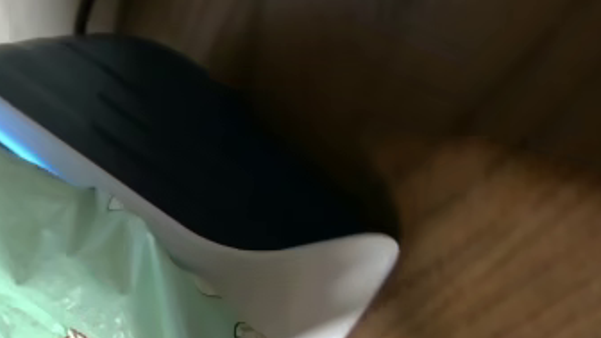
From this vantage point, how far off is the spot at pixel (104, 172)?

approximately 11.7 centimetres

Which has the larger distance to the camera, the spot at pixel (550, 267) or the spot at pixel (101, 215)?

the spot at pixel (550, 267)

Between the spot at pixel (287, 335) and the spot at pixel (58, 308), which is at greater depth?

the spot at pixel (287, 335)

